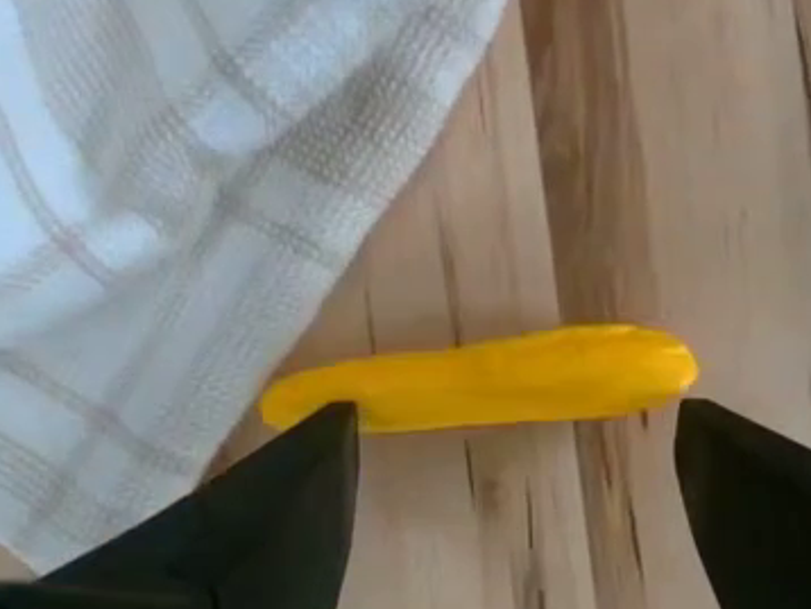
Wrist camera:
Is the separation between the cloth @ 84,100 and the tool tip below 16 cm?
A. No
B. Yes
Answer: B. Yes
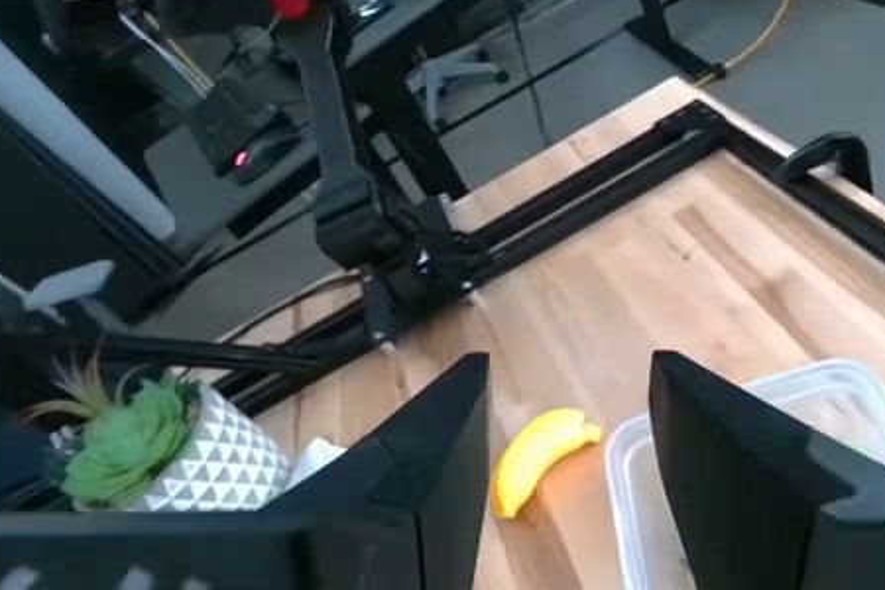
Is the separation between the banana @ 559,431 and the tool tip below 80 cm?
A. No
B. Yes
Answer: B. Yes
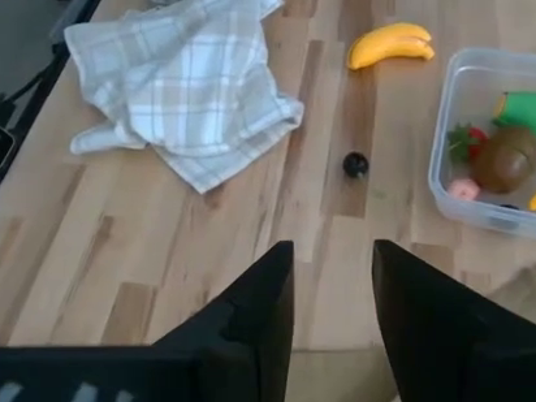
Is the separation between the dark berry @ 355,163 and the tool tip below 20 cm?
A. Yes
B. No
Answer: B. No
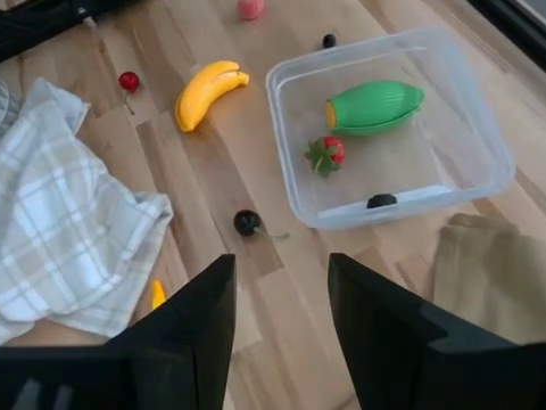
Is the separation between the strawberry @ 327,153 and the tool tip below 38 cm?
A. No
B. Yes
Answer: B. Yes
